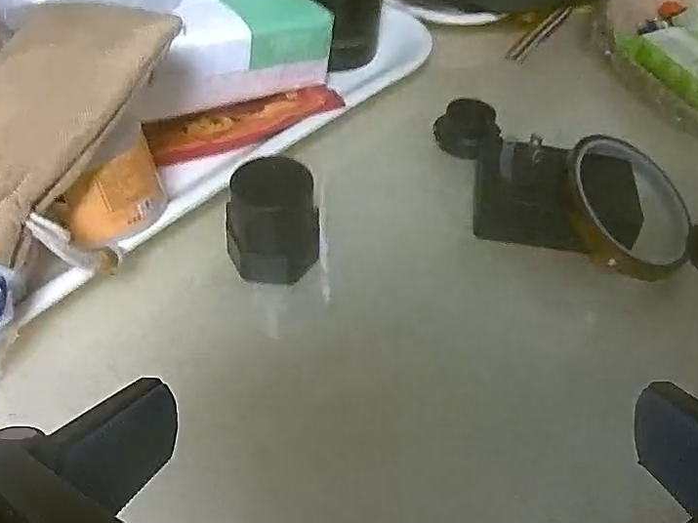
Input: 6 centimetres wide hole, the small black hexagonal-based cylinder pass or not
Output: yes
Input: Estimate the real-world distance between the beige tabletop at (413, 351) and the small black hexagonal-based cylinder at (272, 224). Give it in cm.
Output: 8.4 centimetres
